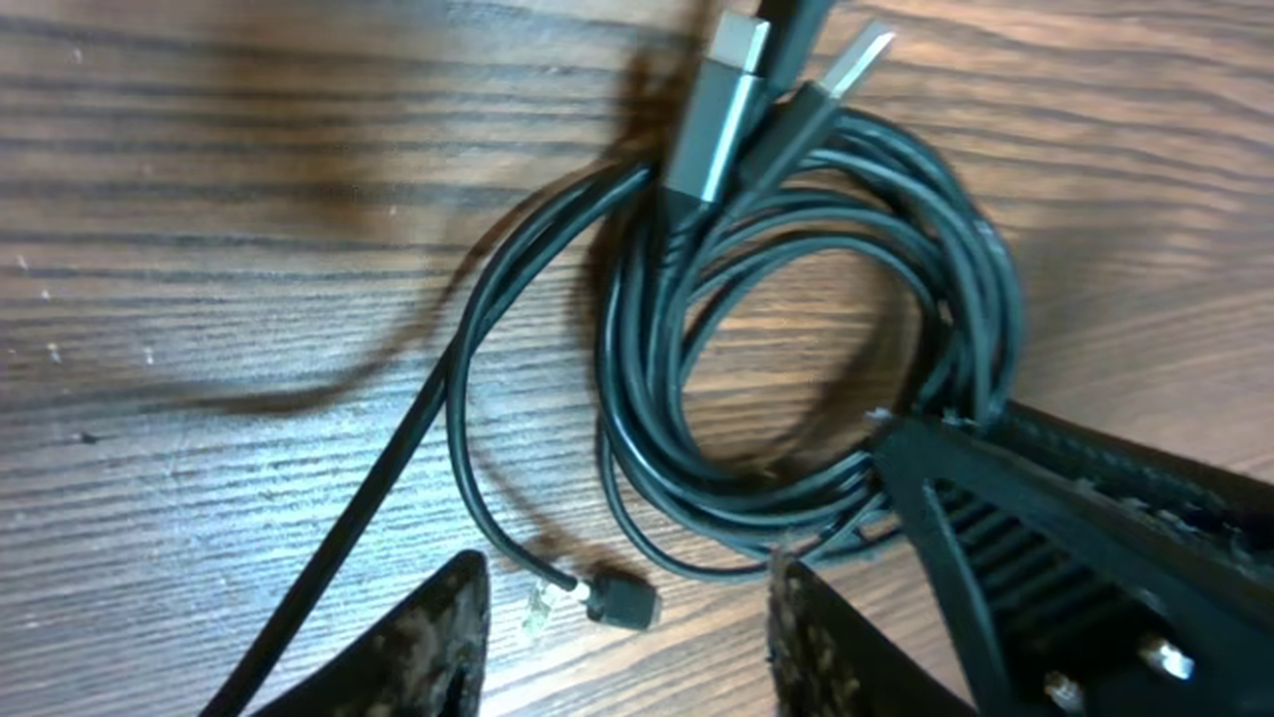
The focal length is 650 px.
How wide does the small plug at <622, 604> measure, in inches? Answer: Close to 0.6in.
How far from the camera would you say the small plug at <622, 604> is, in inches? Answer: It's roughly 6.9in from the lens.
